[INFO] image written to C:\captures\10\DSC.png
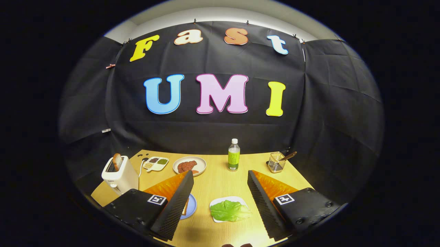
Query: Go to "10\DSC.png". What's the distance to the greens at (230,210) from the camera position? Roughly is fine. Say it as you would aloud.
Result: Two hundred ninety-five millimetres
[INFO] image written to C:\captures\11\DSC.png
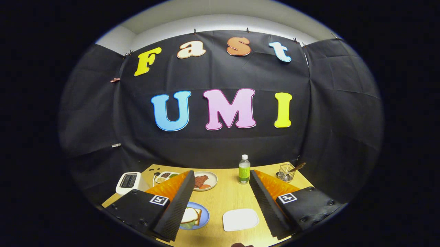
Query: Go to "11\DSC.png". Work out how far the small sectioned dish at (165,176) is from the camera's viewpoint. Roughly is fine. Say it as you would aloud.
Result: Six hundred twenty-four millimetres
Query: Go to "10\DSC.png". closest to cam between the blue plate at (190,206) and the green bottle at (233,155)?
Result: The blue plate
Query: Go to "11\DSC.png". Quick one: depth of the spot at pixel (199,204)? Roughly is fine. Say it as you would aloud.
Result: Three hundred eighty-five millimetres
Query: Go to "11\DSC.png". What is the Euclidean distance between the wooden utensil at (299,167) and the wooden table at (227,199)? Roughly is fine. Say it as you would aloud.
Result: Four hundred thirty-three millimetres
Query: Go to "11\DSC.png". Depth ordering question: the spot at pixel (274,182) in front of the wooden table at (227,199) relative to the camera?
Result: Yes
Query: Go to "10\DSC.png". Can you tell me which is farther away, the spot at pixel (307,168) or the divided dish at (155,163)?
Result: The spot at pixel (307,168)
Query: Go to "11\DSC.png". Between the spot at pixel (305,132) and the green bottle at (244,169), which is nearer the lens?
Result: The green bottle at (244,169)
